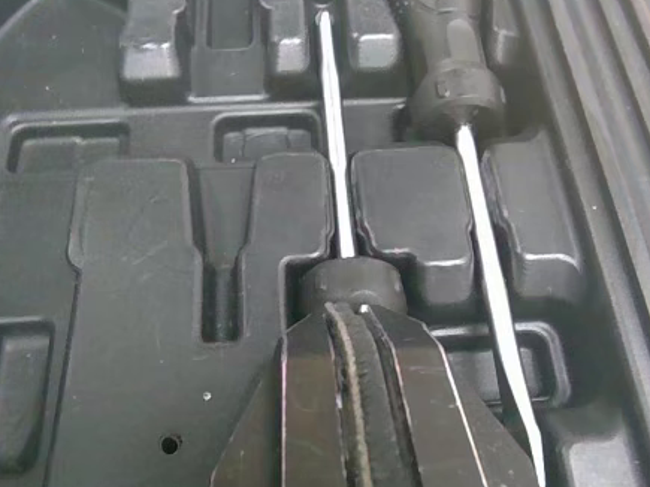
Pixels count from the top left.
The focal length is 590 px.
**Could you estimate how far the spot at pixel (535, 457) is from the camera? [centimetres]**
9.7 cm

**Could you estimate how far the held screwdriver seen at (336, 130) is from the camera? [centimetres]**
12.9 cm

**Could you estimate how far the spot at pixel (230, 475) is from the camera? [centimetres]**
6.3 cm

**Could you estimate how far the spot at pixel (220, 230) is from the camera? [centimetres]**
12.0 cm

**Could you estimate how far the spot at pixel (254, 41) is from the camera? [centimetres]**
15.0 cm

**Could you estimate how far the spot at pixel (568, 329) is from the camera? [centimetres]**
11.3 cm

